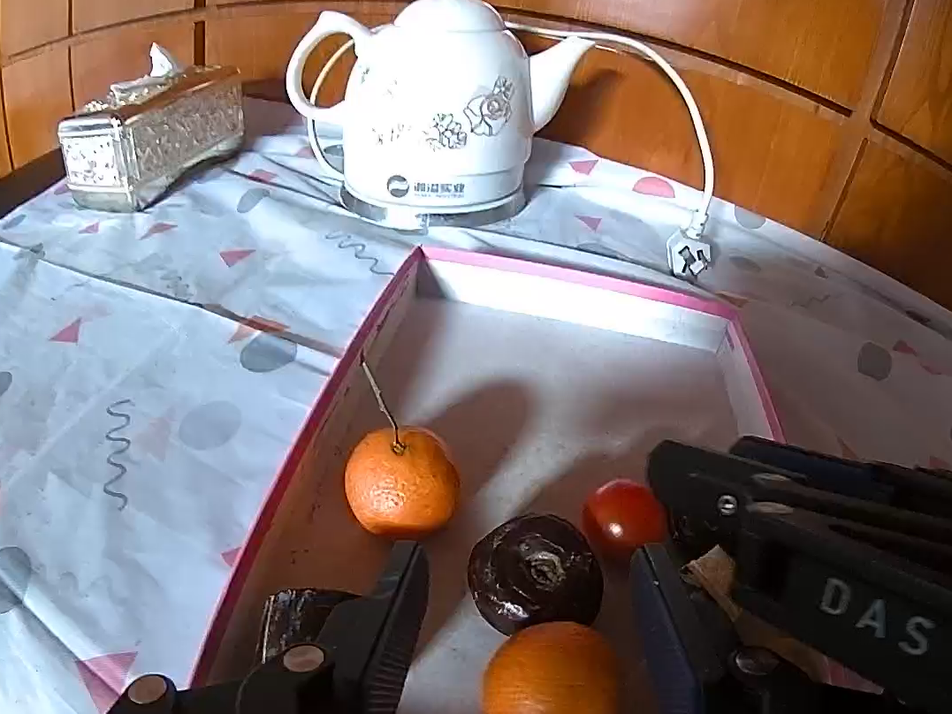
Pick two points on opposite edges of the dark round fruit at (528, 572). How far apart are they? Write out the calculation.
True size ≈ 4.1 cm
Edges: (467, 581), (598, 564)
Size in the image = √((598 − 467)² + (581 − 564)²) = 132 px
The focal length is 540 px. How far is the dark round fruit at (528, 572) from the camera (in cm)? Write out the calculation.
Depth = focal length × true size ÷ size in the image = 540 × 4.1 ÷ 132 = 16.8 cm
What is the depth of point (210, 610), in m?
0.15
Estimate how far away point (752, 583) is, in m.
0.08
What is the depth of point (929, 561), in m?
0.06
